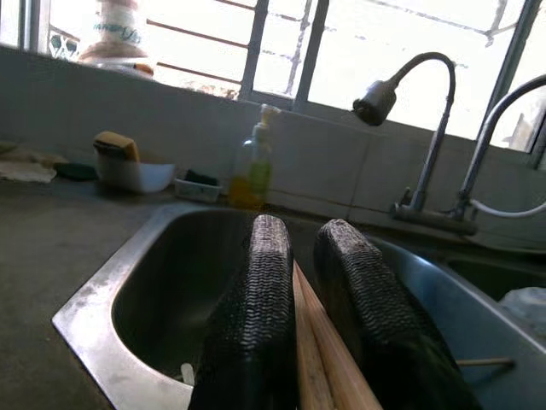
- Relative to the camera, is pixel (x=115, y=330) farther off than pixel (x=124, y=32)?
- nope
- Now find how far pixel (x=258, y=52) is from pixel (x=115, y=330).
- 65.2 cm
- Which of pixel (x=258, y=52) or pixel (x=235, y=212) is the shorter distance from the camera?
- pixel (x=235, y=212)
